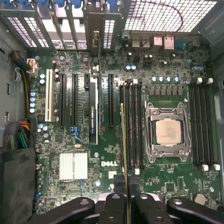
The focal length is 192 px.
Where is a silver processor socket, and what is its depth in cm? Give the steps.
Pixel: (169, 132)
Endpoints: (166, 108), (168, 157)
Size in the image = √((168 − 166)² + (157 − 108)²) = 49 px
True size ≈ 8.3 cm
Depth = focal length × true size ÷ size in the image = 192 × 8.3 ÷ 49 = 32.5 cm
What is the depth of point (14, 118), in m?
0.273
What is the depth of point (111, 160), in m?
0.317
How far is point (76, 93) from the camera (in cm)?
32.1
